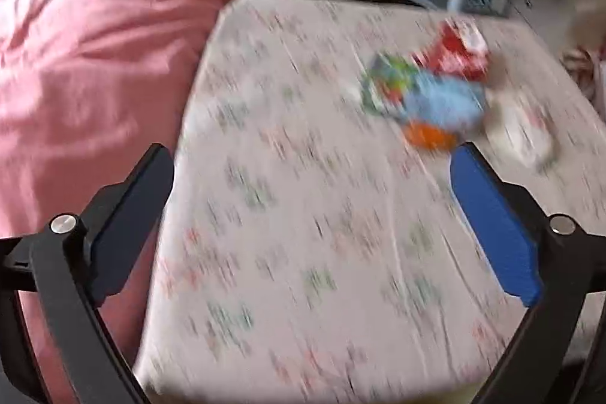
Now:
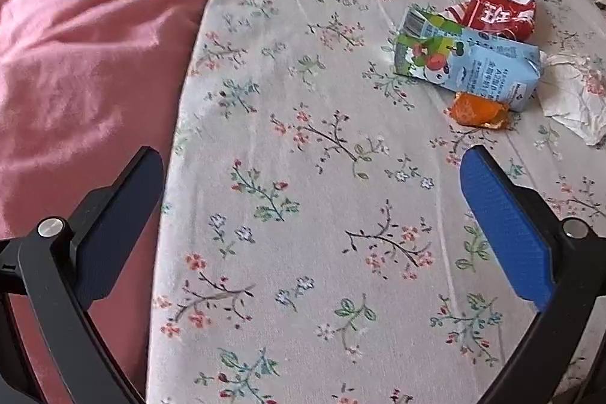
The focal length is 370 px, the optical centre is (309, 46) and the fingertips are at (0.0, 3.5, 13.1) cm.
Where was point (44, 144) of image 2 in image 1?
[73, 138]
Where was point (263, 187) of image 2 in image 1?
[250, 183]
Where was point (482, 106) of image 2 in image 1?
[432, 133]
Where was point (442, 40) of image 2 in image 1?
[402, 80]
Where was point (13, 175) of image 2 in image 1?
[45, 160]
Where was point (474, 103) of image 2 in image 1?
[425, 130]
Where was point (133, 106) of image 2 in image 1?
[147, 115]
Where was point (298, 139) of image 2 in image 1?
[280, 150]
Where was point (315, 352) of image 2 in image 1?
[286, 311]
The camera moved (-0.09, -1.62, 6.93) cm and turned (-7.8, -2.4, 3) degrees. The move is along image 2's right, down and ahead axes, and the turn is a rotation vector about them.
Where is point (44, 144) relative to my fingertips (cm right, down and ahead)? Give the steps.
Match in image 1: (73, 138)
Lens distortion: too large to triangulate
Estimated depth ≈ 19.2 cm
Right of the camera ≈ -17.5 cm
Down from the camera ≈ 6.5 cm
From the fingertips = (right, down, depth) - fingertips = (-17.5, 6.5, 19.2) - (0.0, 3.5, 13.1) = (-17.5, 3.0, 6.1) cm
Between the fingers? no
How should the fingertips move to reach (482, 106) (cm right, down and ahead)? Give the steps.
Match in image 1: (432, 133)
Lens distortion: too large to triangulate
Estimated depth ≈ 25.7 cm
Right of the camera ≈ 13.1 cm
Down from the camera ≈ 4.5 cm
From the fingertips = (right, down, depth) - fingertips = (13.1, 4.5, 25.7) - (0.0, 3.5, 13.1) = (13.1, 1.0, 12.6) cm
Between the fingers? no
